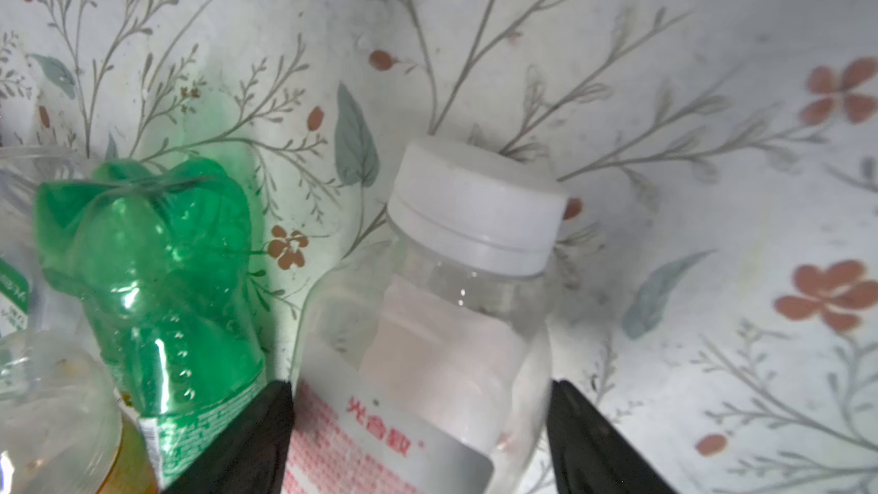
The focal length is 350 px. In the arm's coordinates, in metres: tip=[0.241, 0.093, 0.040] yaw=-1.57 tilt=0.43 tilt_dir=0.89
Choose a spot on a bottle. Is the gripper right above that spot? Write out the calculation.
Bottle: pixel (143, 239)
Where the gripper would land: (417, 399)
Offset right in the picture ≈ -0.079 m
Offset up in the picture ≈ 0.038 m
Picture right, in the arm's axes = (cos(yaw), sin(yaw)) = (cos(-1.57), sin(-1.57)) = (0.001, -1.000)
Picture up, in the arm's axes = (-sin(yaw), cos(yaw)) = (1.000, 0.001)
Move = offset right × picture right + offset up × picture up = -0.079 × (0.001, -1.000) + 0.038 × (1.000, 0.001) = (0.038, 0.079) m
Goal = tip + move = (0.241, 0.093) + (0.038, 0.079) = (0.279, 0.172) m
Distance to move = √(0.038² + 0.079²) = 0.088 m
Lined up (within 0.02 m)? 0.088 ≥ 0.02, so no
